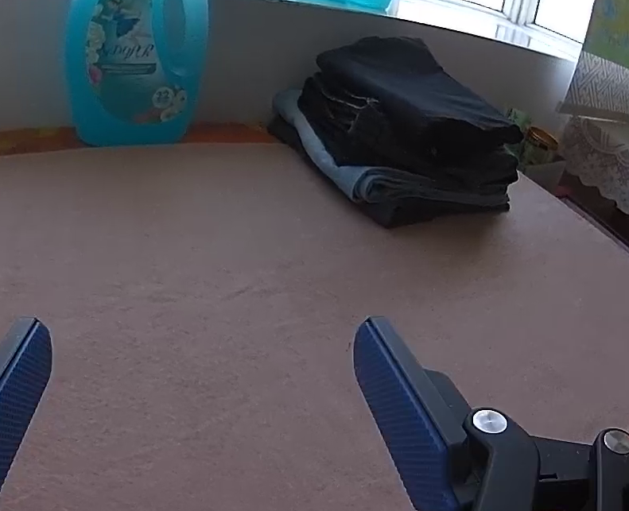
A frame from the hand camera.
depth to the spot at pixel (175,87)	0.506 m
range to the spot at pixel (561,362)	0.379 m
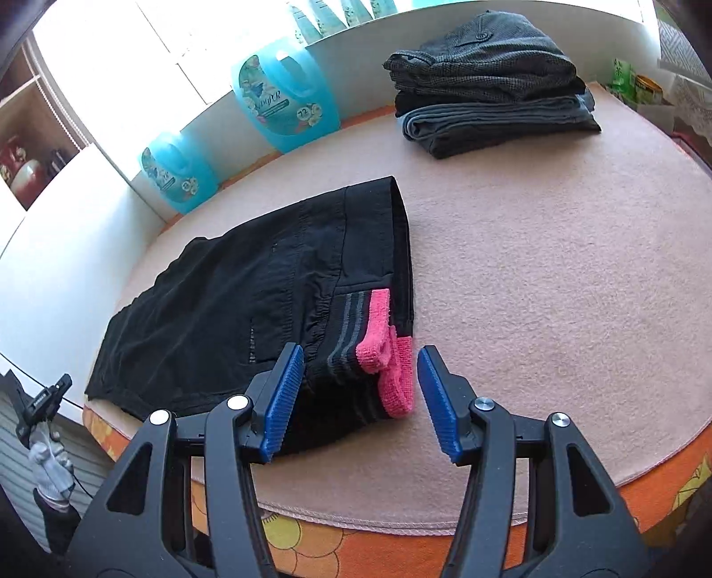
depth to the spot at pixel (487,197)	0.193 m
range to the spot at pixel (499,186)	0.196 m
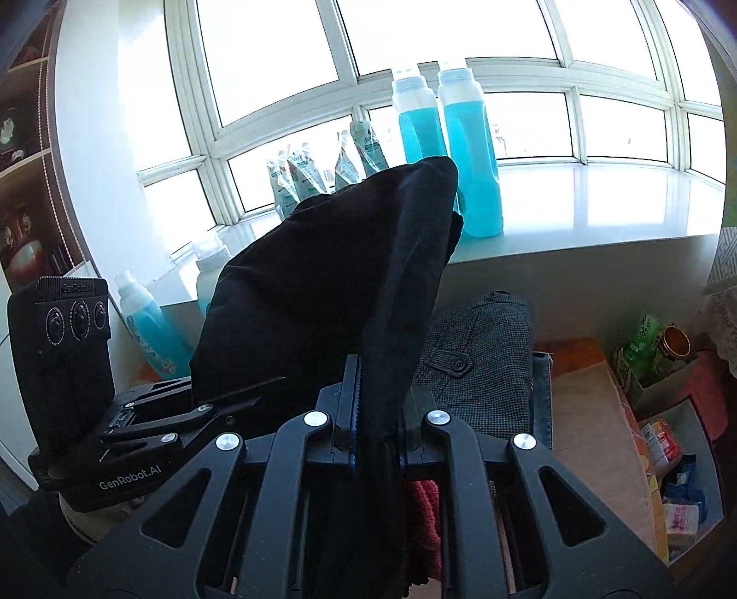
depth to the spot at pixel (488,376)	0.270 m
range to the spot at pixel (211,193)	1.086 m
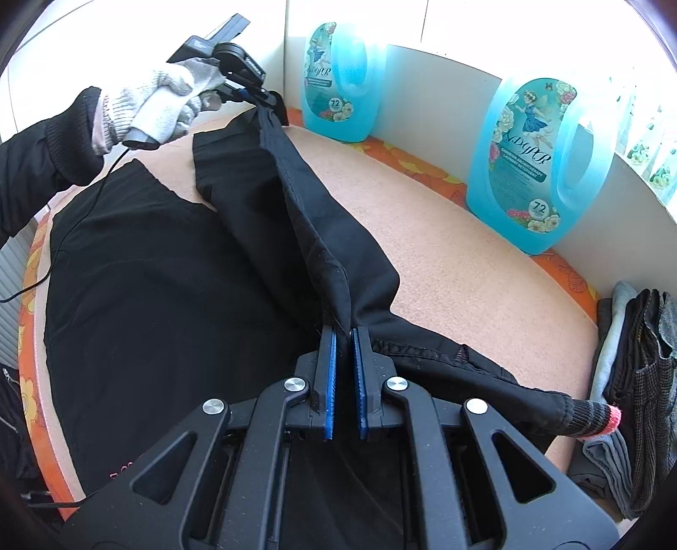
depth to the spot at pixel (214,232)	0.225 m
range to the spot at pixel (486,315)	0.196 m
